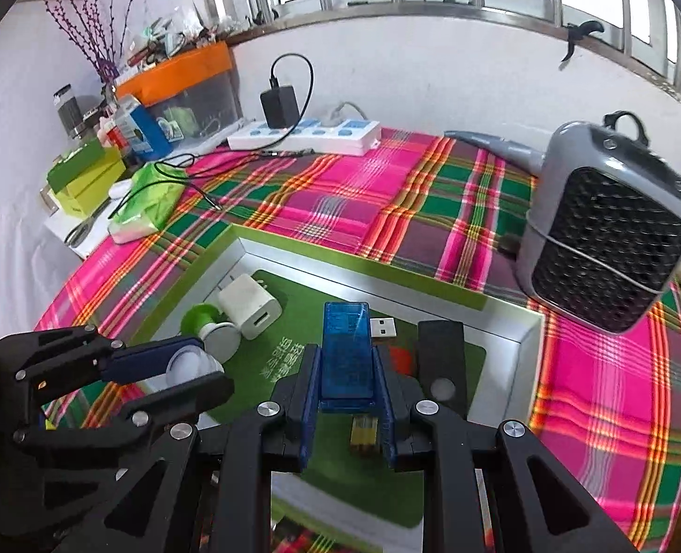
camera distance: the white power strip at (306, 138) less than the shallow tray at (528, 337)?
Nope.
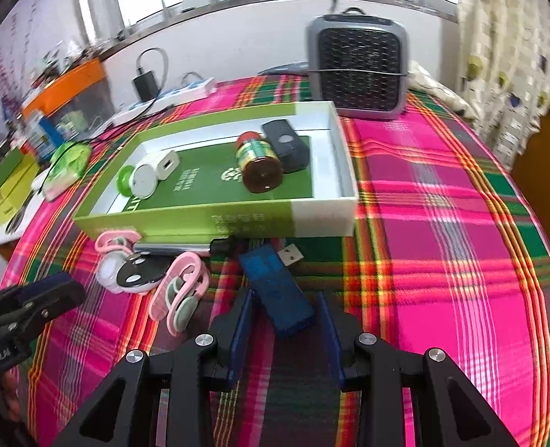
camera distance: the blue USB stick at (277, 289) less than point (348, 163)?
Yep.
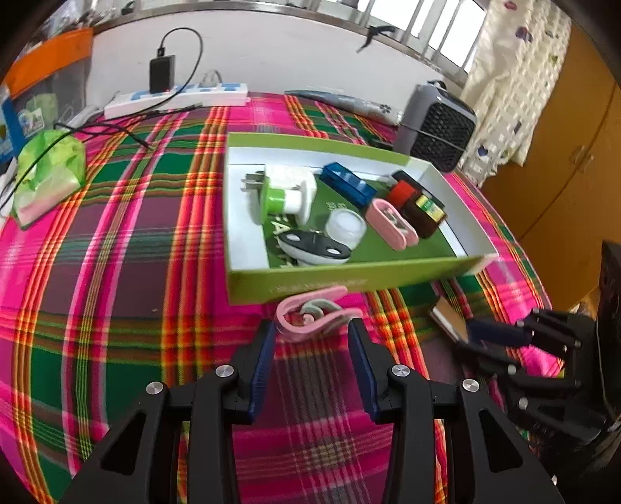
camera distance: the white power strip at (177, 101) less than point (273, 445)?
Nope.
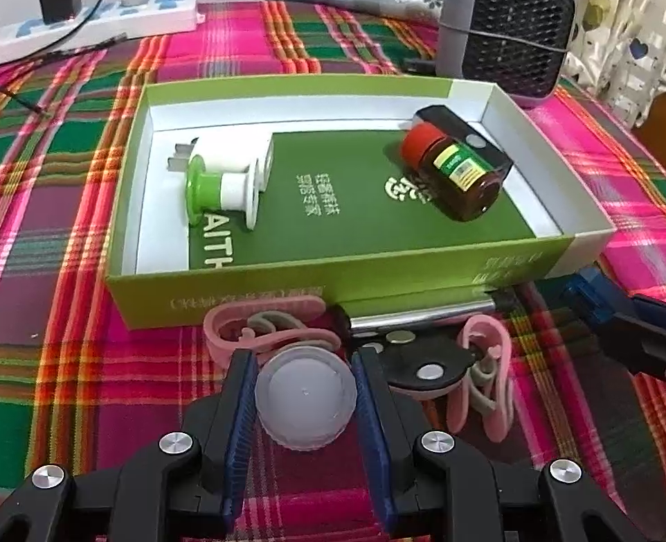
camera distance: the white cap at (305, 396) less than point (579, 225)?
Yep.
